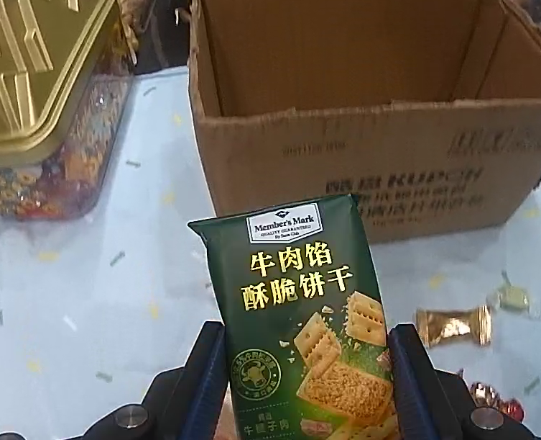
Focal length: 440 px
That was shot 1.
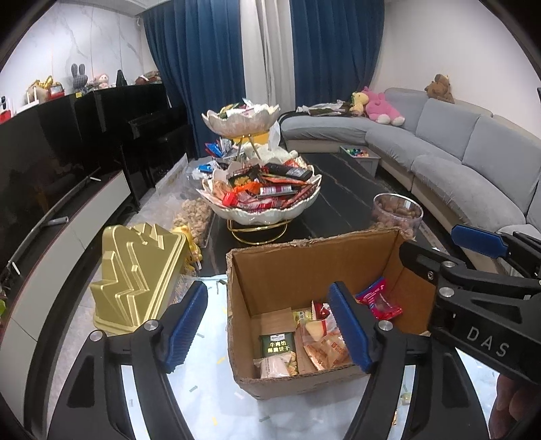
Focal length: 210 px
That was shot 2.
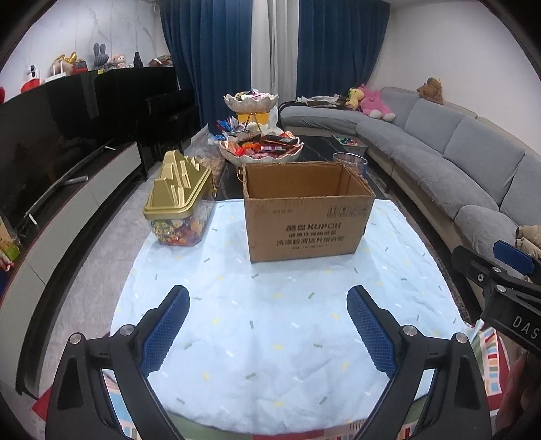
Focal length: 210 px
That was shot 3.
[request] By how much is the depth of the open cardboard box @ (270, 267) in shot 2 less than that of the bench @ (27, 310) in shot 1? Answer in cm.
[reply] 6.7
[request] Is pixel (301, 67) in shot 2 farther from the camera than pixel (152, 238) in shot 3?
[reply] yep
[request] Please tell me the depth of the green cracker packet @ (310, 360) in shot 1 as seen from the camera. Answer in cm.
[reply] 11.1
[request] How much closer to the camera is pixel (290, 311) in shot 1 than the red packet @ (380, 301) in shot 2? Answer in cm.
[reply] 15.3
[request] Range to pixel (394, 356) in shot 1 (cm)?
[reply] 10.7
